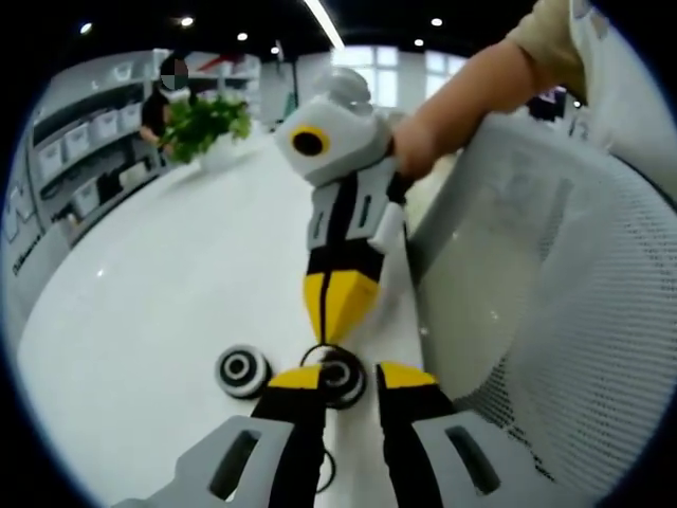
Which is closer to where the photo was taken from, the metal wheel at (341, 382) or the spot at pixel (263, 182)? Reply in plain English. Pretty sure it's the metal wheel at (341, 382).
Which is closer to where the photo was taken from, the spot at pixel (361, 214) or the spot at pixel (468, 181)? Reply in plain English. Pretty sure it's the spot at pixel (361, 214).
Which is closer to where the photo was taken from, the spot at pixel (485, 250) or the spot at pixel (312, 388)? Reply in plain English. Pretty sure it's the spot at pixel (312, 388).
